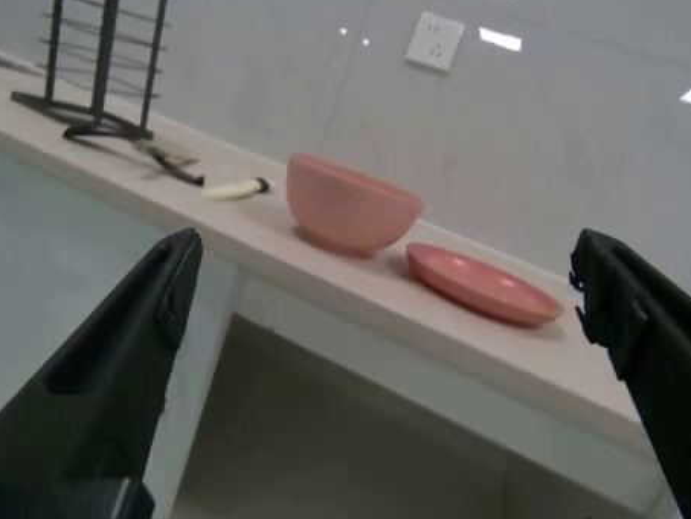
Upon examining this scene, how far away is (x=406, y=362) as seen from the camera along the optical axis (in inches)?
14.58

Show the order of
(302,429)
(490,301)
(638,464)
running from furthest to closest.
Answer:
(302,429) > (490,301) > (638,464)

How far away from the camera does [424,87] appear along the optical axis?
0.910 meters

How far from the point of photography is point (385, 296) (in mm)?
380

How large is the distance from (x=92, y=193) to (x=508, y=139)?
67.7cm

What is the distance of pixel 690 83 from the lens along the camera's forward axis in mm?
746

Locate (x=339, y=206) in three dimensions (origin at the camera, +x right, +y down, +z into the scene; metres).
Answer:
(-0.006, -0.046, 0.445)

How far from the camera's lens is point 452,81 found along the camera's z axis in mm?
889

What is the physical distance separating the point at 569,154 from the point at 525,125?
0.089 m

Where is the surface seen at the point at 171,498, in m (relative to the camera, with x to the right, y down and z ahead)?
(-0.168, 0.230, 0.482)

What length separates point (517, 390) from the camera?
1.100ft

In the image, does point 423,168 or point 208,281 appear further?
point 423,168

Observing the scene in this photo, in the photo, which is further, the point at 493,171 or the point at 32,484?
the point at 493,171

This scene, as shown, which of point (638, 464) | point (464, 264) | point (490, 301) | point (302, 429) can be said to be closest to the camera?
point (638, 464)

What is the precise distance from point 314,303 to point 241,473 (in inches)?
14.92

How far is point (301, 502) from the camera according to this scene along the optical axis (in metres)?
0.638

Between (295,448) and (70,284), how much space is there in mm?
399

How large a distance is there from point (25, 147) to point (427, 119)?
2.144 ft

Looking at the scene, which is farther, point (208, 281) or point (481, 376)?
point (208, 281)

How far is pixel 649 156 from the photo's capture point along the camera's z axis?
0.786m

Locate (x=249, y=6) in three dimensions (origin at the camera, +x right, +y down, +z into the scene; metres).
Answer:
(-0.198, -0.517, 1.018)

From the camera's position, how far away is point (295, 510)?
24.55 inches

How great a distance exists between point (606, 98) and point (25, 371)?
896 millimetres
